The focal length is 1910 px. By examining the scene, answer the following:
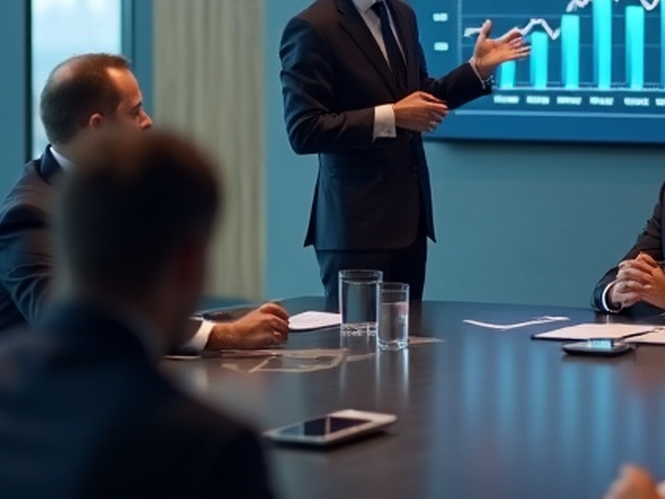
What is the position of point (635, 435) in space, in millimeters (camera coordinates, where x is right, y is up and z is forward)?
(495, -303, 3119)

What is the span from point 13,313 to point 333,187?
64.7 inches

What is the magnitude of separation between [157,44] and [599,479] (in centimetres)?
600

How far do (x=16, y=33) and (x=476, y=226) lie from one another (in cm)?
205

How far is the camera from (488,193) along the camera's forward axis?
7679 mm

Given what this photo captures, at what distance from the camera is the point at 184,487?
1.69 meters

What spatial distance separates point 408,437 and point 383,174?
249 centimetres

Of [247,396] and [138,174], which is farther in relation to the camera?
[247,396]

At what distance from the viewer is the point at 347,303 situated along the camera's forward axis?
4163 mm

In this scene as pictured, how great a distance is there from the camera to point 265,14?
820cm

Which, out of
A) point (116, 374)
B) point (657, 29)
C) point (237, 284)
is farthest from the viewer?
point (237, 284)

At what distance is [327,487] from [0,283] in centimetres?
148

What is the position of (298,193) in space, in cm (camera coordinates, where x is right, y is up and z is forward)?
(-14, 24, 810)

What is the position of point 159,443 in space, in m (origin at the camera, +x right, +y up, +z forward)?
(-0.15, -0.17, 1.70)

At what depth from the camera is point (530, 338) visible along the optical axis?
424 centimetres

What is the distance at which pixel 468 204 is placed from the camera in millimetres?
7707

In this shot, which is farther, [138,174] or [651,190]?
[651,190]

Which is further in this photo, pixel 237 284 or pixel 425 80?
pixel 237 284

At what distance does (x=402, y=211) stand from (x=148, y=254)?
151 inches

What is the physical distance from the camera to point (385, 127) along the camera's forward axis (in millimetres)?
5437

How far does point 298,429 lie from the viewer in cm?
312

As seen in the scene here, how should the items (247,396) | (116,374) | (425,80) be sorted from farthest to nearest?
1. (425,80)
2. (247,396)
3. (116,374)

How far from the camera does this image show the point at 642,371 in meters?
3.76
